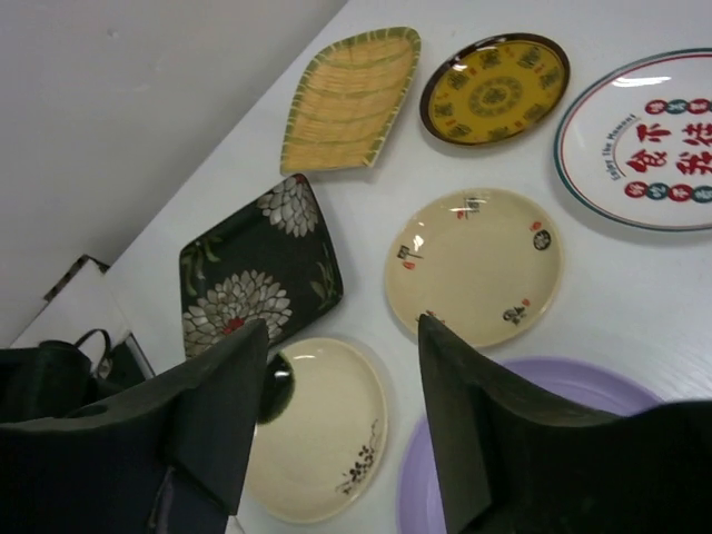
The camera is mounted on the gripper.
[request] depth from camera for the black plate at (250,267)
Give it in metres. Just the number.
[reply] 0.491
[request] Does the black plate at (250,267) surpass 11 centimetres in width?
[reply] yes
